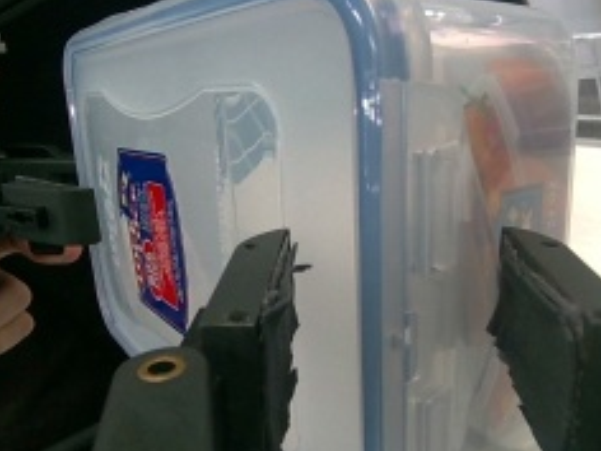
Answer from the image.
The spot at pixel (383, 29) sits 7.8 cm from the camera.
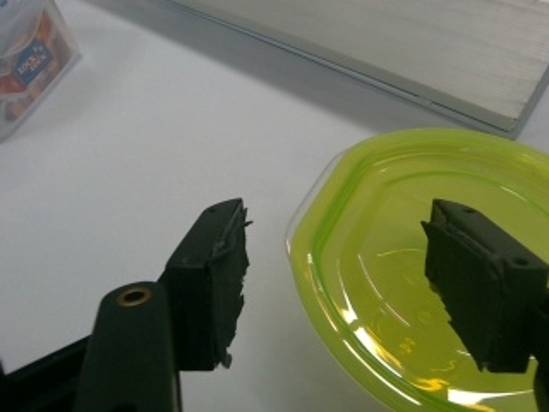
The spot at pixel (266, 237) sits 19.7 cm from the camera.
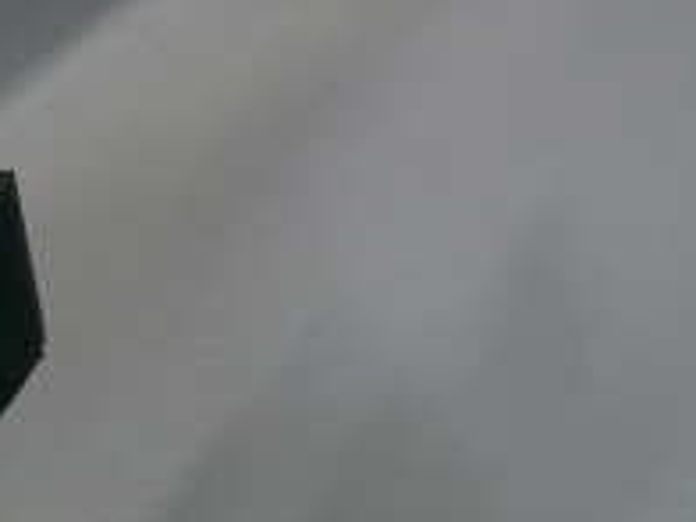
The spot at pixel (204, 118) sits 17.6 cm from the camera.
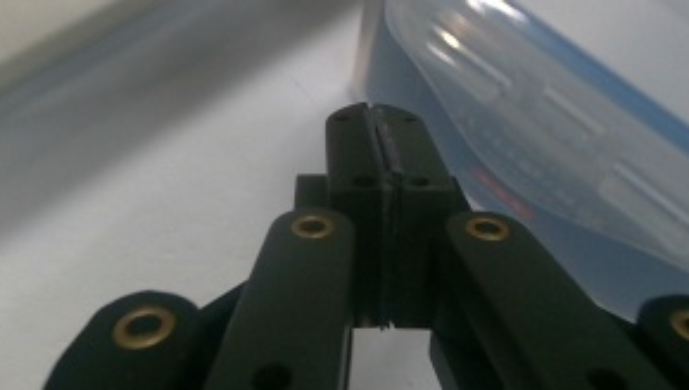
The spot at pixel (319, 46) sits 17.0 cm from the camera.
